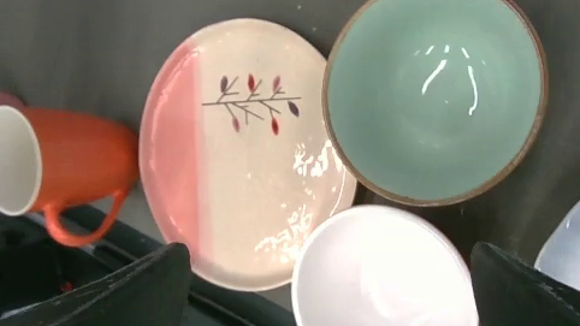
### Rotating the picture 90 degrees counterclockwise, which would sit farther right, the cup or the orange mug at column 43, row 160?
the cup

### If the cup rolls and bumps the orange mug, does the orange mug get pushed left or right as the camera sees it?
left

### If this camera image were flipped horizontally twice, which side of the cup would the orange mug be on: right or left?
left

### In standard image coordinates, is the x value of the mint green bowl at column 436, row 77 less than half the image width?
no

